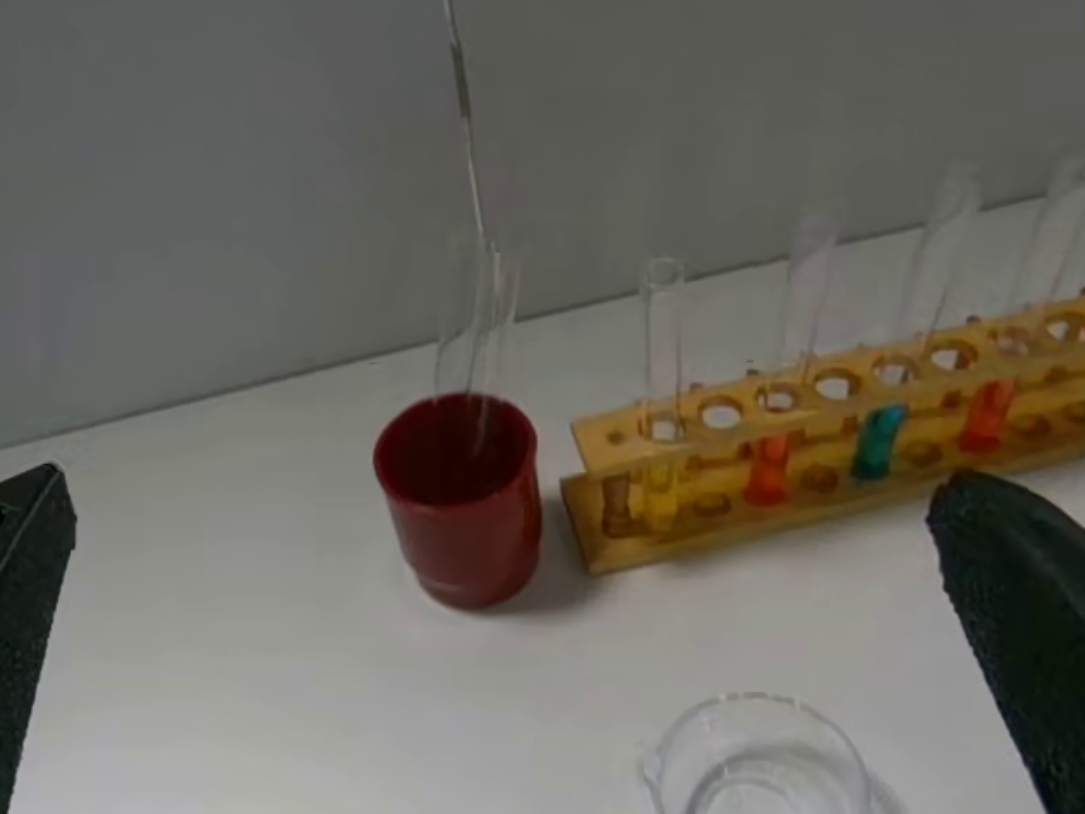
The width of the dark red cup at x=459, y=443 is 74 mm.
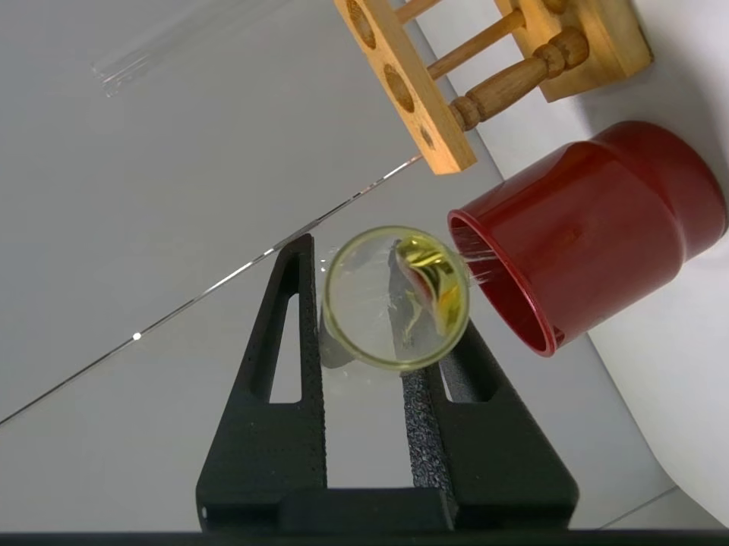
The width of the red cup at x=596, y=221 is 74 mm.
